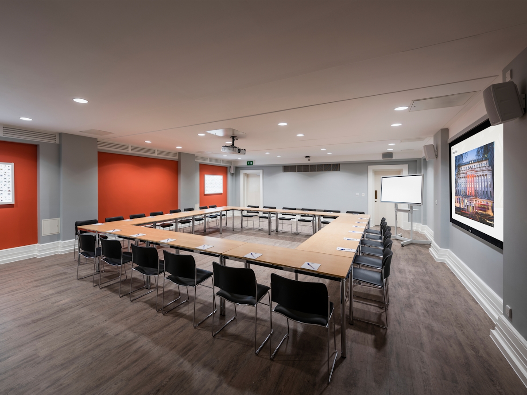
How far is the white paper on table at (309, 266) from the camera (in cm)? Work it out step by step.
Endpoints: (302, 264), (318, 267)
Actual span ≈ 16.5 cm
Span in the image = sqrt((318 - 302)^2 + (267 - 264)^2) = 16 px
Focal length ≈ 250 px
Distance from the camera = focal length * actual span / span in the image = 250 * 16.5 / 16 = 257.8 cm
